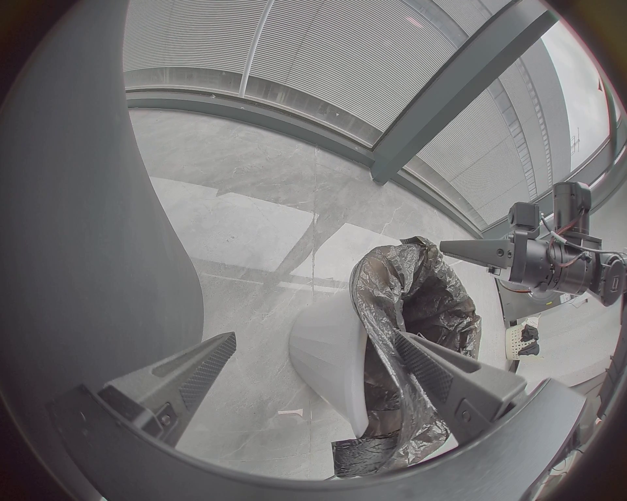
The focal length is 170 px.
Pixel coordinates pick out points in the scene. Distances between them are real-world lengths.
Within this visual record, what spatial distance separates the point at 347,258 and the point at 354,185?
1.017ft

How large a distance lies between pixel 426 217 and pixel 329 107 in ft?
2.267

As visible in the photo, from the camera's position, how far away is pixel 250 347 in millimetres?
276

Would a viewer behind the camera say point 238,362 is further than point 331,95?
No

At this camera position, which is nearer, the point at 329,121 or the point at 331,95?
the point at 331,95

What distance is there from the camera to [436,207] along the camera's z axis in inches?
34.97

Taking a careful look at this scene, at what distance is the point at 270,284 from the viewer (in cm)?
33.9

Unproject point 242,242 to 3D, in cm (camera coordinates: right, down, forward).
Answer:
(-15.3, -1.8, 35.1)

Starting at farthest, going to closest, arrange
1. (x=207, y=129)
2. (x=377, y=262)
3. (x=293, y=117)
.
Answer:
(x=293, y=117)
(x=207, y=129)
(x=377, y=262)

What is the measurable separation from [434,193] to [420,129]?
543 mm

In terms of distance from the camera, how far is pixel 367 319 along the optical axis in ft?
0.354

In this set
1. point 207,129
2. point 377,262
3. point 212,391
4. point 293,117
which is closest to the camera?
point 377,262

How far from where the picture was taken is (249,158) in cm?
45.6

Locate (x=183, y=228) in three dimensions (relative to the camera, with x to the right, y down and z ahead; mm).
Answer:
(-279, -48, 306)

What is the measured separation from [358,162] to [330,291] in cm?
58.0

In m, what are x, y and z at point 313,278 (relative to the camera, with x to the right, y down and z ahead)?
(-0.001, 0.063, 0.385)

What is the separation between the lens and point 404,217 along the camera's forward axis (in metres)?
0.669

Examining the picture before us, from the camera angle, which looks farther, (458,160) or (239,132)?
(458,160)

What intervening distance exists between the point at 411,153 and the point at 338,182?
30.6 centimetres

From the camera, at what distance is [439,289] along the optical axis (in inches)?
7.52

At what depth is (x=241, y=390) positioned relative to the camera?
0.772ft

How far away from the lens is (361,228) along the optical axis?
0.522 metres

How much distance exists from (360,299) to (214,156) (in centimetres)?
53.3
